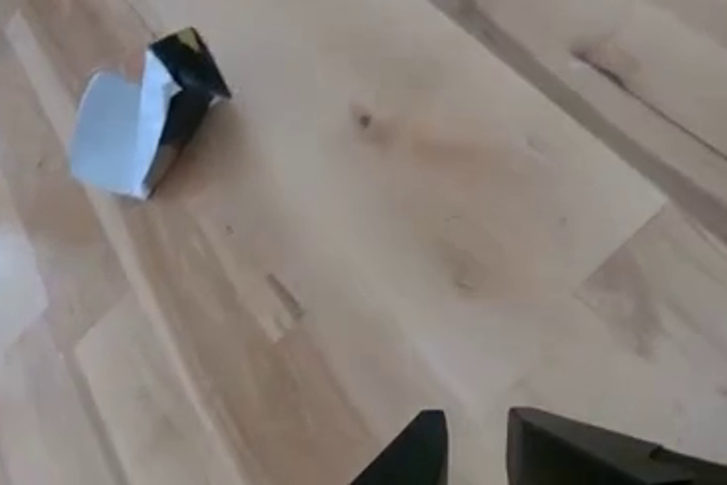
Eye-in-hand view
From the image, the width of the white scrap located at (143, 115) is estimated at 5.2 centimeters.
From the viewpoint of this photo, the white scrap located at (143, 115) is 27.9 centimeters away.
